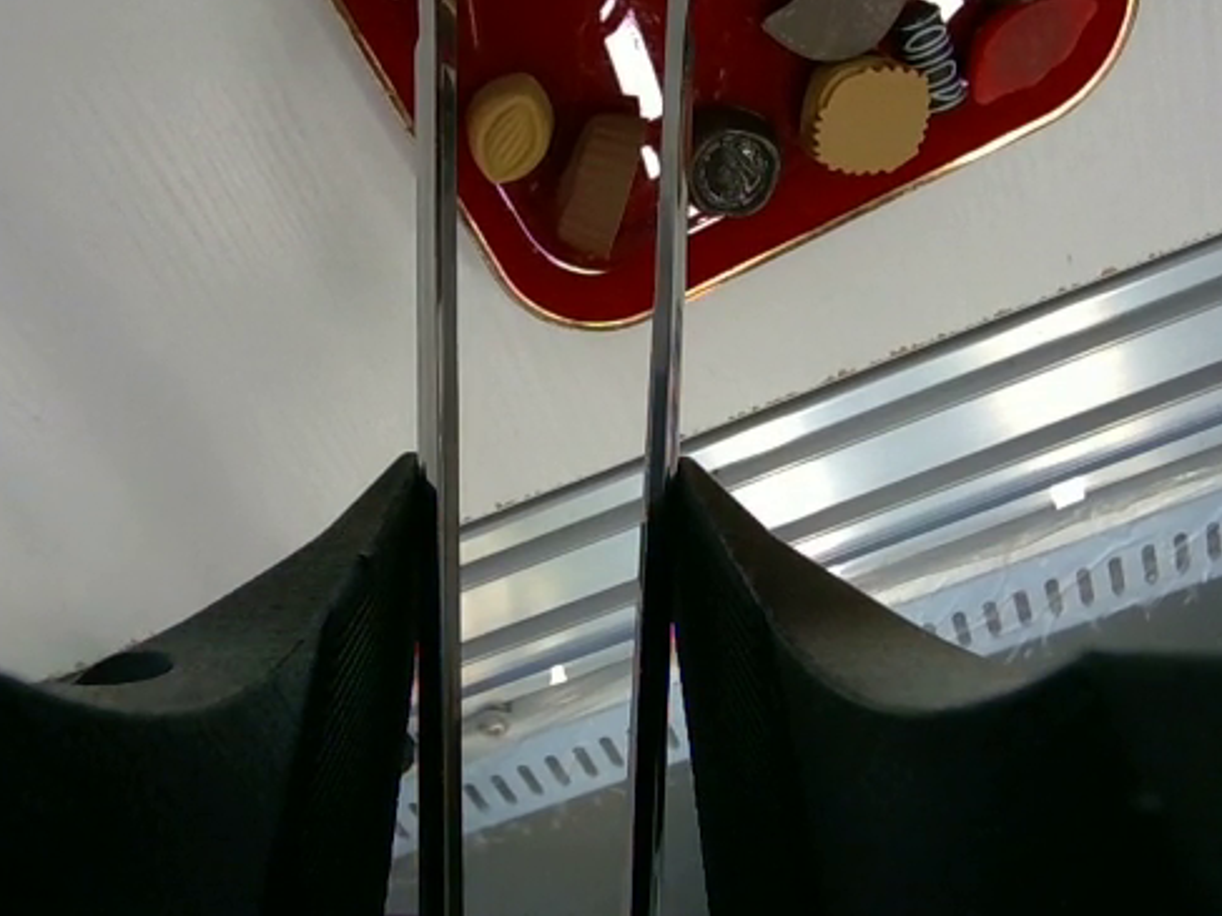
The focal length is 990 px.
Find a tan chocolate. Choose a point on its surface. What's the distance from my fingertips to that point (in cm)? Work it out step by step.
Where the fingertips would meet: pixel (545, 488), depth ≈ 14.9 cm
Tan chocolate: pixel (595, 191), depth ≈ 23.9 cm
Forward = object depth − fingertip depth = 23.9 − 14.9 = 9.0 cm
Right of the fingertips ≈ 1.0 cm
Down from the fingertips ≈ -6.1 cm
Total distance = √(forward² + right² + down²) = √(9.0² + 1.0² + (-6.1)²) = 10.9 cm
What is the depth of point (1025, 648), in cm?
35.1
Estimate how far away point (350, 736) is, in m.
0.084
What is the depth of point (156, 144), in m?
0.249
